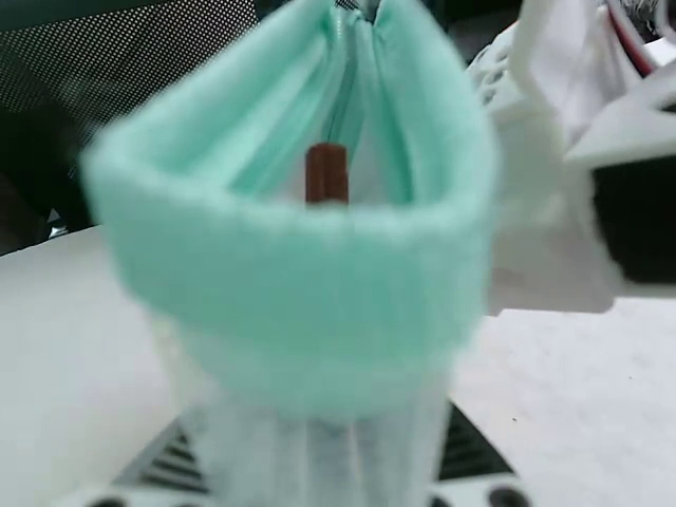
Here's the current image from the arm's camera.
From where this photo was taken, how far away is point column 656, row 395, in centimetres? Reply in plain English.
The distance from the camera to point column 656, row 395 is 24.5 cm.
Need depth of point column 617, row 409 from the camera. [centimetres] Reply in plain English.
Measured from the camera, point column 617, row 409 is 24.3 cm away.
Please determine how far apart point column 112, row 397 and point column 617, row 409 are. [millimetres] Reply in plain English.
The actual distance between point column 112, row 397 and point column 617, row 409 is close to 285 mm.
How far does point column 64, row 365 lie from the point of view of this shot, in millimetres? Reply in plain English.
From where the picture was taken, point column 64, row 365 is about 320 mm away.
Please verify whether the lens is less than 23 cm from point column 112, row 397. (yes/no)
No
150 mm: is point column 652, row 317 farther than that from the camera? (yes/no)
Yes
